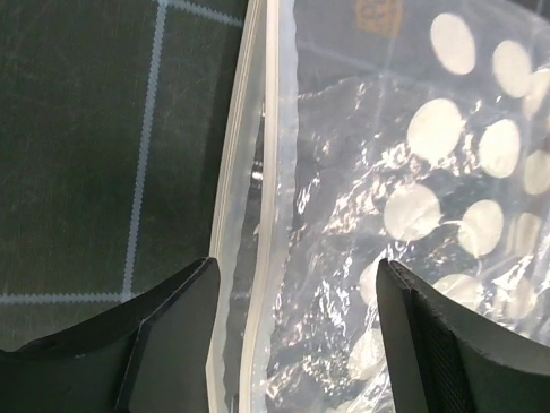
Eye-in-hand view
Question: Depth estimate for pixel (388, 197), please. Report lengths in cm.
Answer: Its depth is about 21.0cm.

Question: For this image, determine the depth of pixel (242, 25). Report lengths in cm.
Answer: Approximately 17.0cm.

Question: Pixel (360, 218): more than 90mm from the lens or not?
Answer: Yes.

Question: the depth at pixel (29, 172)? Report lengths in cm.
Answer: About 14.8cm.

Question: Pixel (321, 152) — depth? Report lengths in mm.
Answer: 198mm or so.

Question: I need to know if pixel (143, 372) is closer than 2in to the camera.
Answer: No.

